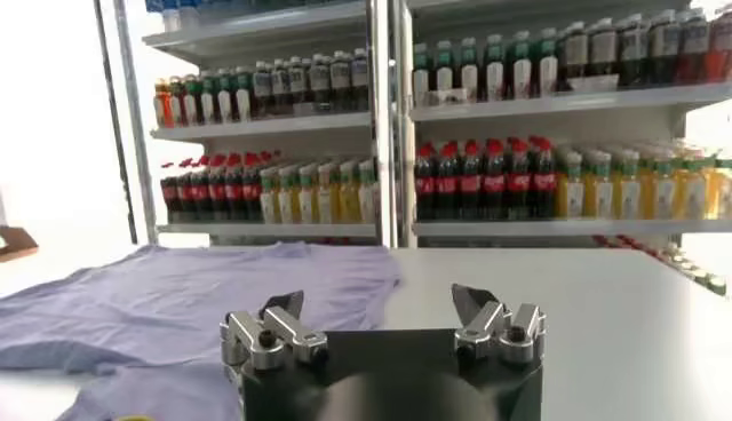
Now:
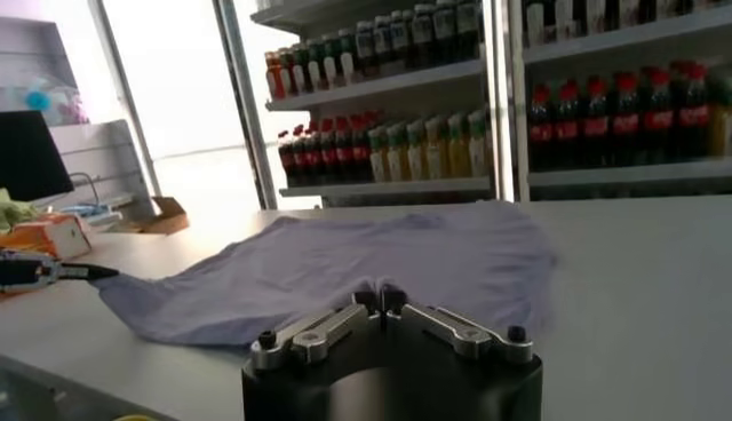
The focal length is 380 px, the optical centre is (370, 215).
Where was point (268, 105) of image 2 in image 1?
[152, 133]
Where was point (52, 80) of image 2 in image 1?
out of view
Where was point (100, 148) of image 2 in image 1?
out of view
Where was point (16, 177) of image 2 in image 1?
out of view
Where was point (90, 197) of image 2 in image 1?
out of view
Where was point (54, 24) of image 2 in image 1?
out of view
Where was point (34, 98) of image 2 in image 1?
out of view
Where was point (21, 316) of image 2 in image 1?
out of view
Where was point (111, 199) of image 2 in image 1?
out of view
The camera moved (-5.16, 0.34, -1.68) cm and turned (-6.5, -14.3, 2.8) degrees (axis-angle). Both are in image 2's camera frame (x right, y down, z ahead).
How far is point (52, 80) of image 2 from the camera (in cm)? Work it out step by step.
Same point in image 1: out of view, so can't triangulate
Depth by eye ≈ 292.3 cm
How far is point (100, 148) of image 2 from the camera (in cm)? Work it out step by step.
Same point in image 1: out of view, so can't triangulate
Depth by eye ≈ 301.9 cm
